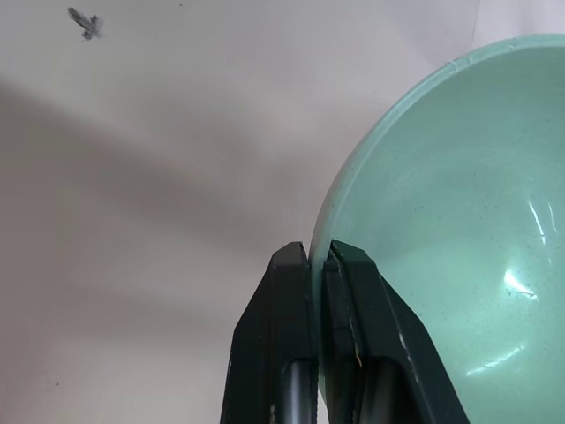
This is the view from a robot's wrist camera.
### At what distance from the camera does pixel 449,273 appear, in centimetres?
About 12.6 cm.

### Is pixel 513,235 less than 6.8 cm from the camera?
No.

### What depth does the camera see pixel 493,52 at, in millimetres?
About 77 mm.

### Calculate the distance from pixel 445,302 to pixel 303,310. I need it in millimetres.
About 82 mm.

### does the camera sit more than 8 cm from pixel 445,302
Yes.

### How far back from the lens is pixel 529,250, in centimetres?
About 13.2 cm.

